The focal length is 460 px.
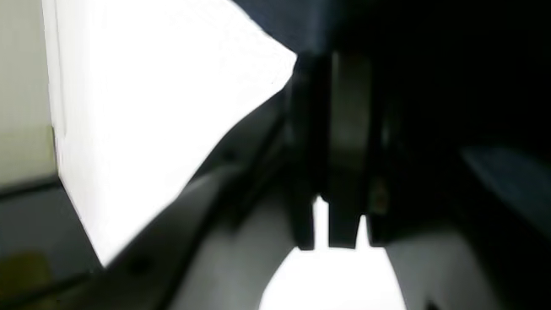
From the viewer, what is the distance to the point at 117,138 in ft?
1.817

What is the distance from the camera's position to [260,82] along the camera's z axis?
0.274m

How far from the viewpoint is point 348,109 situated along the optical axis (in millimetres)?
94

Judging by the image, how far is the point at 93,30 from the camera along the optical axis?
1.691ft

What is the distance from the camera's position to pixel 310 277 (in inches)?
11.72

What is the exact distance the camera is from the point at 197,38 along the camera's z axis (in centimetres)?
32.3

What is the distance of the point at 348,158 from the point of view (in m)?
0.095

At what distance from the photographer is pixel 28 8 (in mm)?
709

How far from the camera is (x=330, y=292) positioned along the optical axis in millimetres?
283
